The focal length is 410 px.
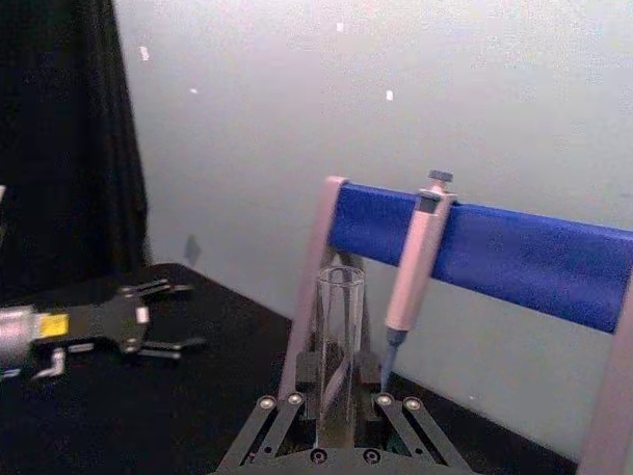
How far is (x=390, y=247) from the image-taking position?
38.2 centimetres

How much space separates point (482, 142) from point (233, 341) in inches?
17.33

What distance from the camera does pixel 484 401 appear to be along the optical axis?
480 mm

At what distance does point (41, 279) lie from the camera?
0.92 metres

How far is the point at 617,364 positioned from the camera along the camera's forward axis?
0.26 m

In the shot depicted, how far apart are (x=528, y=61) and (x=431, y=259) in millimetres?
214

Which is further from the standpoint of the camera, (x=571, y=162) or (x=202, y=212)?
(x=202, y=212)

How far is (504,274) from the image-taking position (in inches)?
12.30

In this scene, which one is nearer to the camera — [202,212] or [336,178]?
[336,178]

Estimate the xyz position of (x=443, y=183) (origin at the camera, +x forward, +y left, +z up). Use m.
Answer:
(0.335, -0.104, 0.044)

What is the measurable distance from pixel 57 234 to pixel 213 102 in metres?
0.51

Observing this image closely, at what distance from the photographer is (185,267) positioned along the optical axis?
0.90 meters

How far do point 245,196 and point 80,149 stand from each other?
474 mm

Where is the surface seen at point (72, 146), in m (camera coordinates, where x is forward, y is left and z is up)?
(0.908, 0.546, 0.205)

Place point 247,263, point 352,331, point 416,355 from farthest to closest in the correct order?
point 247,263
point 416,355
point 352,331

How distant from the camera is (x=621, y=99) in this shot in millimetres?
338

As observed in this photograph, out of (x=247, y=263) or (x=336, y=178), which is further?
(x=247, y=263)

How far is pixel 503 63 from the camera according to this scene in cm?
39.4

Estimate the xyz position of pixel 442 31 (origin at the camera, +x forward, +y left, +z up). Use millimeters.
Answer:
(428, -133, 218)

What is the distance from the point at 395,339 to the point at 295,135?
36.7cm

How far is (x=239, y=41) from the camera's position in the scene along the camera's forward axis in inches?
25.58

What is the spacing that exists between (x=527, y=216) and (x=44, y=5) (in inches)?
38.84

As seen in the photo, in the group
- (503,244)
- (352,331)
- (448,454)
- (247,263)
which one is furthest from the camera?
(247,263)
